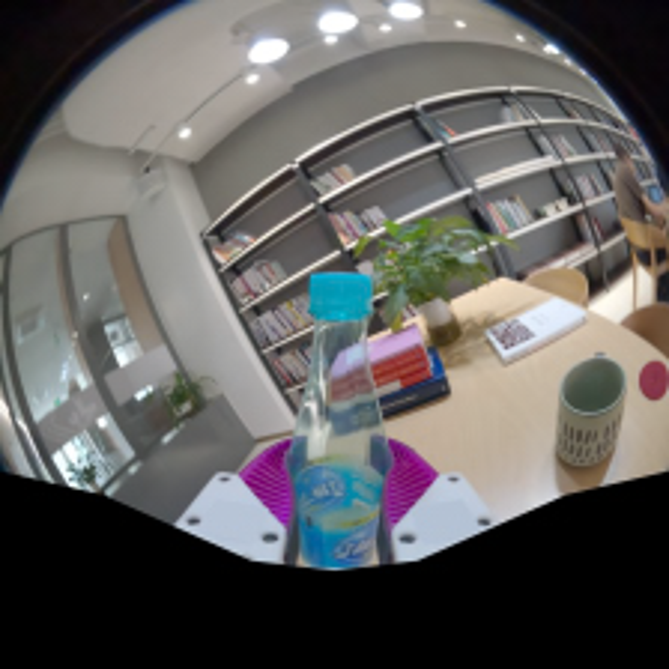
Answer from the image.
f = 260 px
[request] Tell me which of the point at (398, 407) and the point at (195, 428) is more distant from the lens. Answer in a sentence.
[reply] Of the point at (398, 407) and the point at (195, 428), the one farther from the camera is the point at (195, 428).
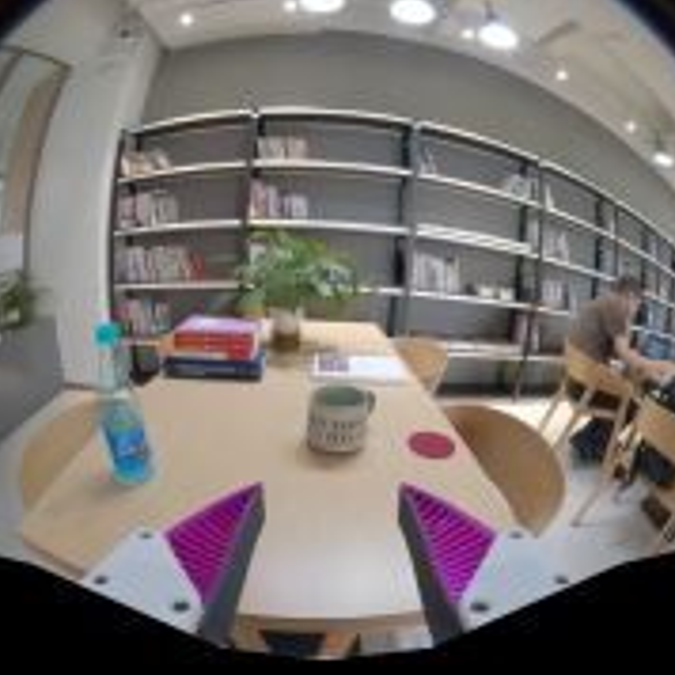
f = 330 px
[request] Tell me which of the point at (407, 157) and the point at (411, 612) is more distant from the lens. Answer in a sentence.
[reply] Of the point at (407, 157) and the point at (411, 612), the one farther from the camera is the point at (407, 157).
